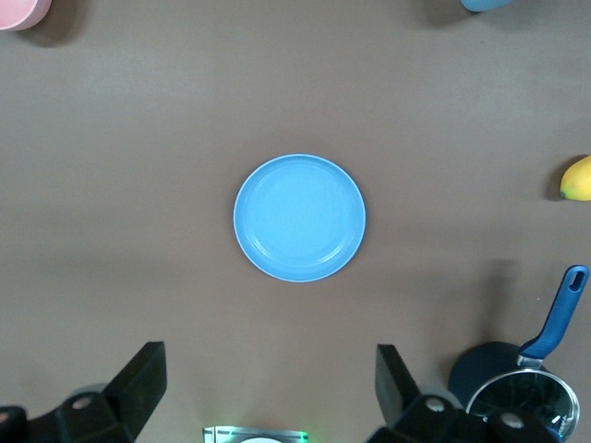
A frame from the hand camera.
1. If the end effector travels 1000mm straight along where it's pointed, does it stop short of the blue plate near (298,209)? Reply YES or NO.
NO
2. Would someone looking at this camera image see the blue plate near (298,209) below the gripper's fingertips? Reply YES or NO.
NO
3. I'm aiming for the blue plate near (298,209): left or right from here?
right
